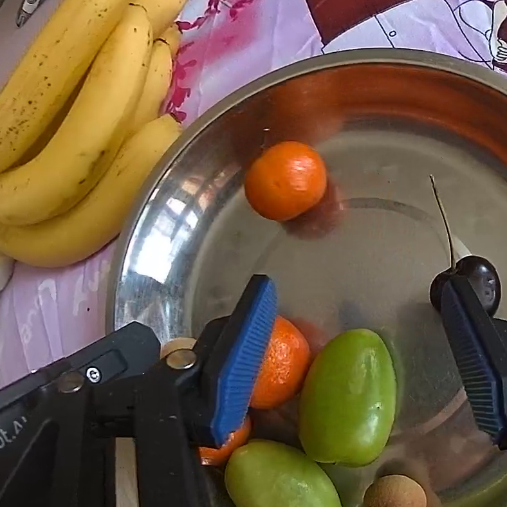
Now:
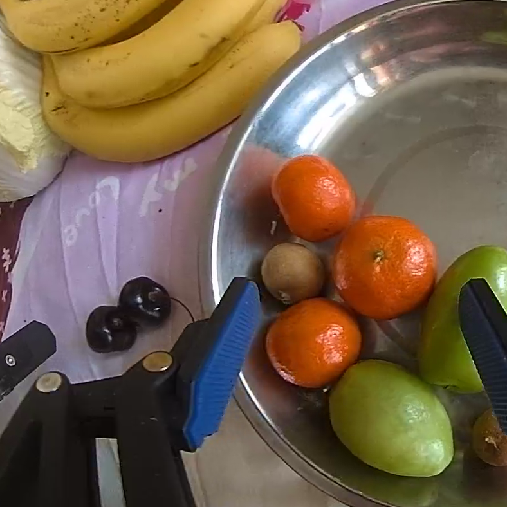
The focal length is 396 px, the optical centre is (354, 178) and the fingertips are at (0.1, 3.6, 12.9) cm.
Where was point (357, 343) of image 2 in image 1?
[247, 424]
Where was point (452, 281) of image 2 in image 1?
[320, 368]
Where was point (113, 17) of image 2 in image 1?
[9, 147]
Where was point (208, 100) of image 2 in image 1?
[105, 208]
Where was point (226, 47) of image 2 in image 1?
[110, 157]
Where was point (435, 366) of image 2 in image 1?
[314, 445]
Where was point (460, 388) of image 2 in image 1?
[342, 464]
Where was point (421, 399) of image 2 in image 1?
[307, 473]
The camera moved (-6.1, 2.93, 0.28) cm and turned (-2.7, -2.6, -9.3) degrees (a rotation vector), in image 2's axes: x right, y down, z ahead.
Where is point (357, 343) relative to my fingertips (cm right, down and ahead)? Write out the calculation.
In image 1: (247, 424)
Lens distortion: too large to triangulate
Estimated depth ≈ 15.0 cm
Right of the camera ≈ 0.1 cm
Down from the camera ≈ 6.6 cm
From the fingertips = (right, down, depth) − fingertips = (0.1, 6.6, 15.0) − (0.1, 3.6, 12.9) = (0.0, 3.0, 2.1) cm
Is that point where the fingertips would close? no
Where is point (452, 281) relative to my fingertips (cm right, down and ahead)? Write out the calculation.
In image 1: (320, 368)
Lens distortion: too large to triangulate
Estimated depth ≈ 14.6 cm
Right of the camera ≈ 3.8 cm
Down from the camera ≈ 4.0 cm
From the fingertips = (right, down, depth) − fingertips = (3.8, 4.0, 14.6) − (0.1, 3.6, 12.9) = (3.7, 0.4, 1.7) cm
Is that point where the fingertips would close? no
